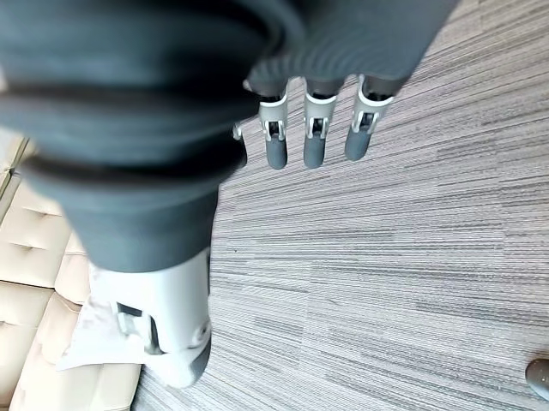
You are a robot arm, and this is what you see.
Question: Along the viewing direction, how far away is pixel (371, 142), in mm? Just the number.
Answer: 810

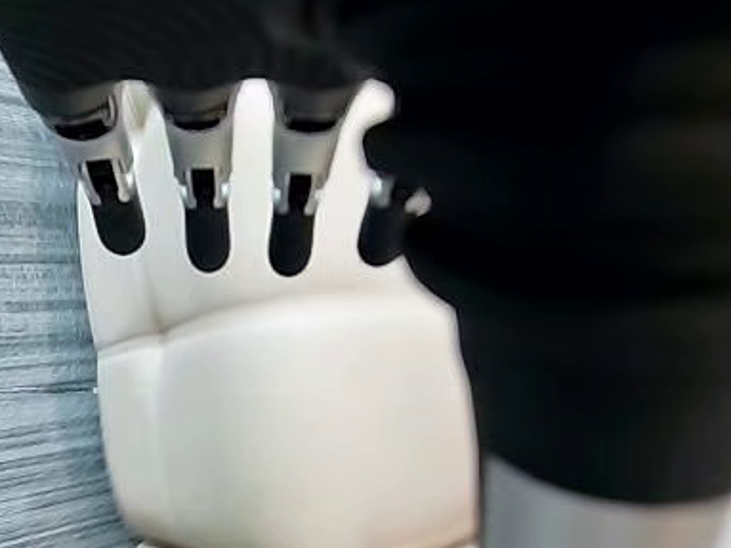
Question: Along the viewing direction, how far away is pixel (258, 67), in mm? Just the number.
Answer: 84

